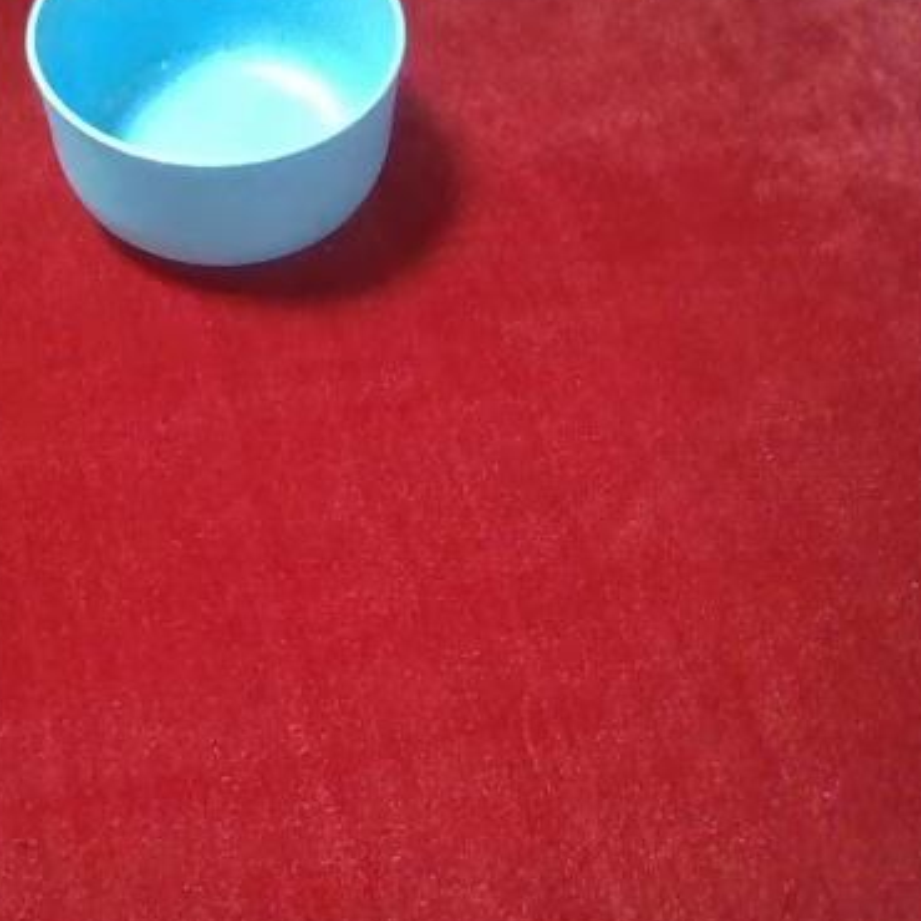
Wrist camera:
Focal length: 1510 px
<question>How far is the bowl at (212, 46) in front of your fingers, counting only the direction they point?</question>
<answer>42.6 cm</answer>
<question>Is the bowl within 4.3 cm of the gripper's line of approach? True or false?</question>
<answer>true</answer>
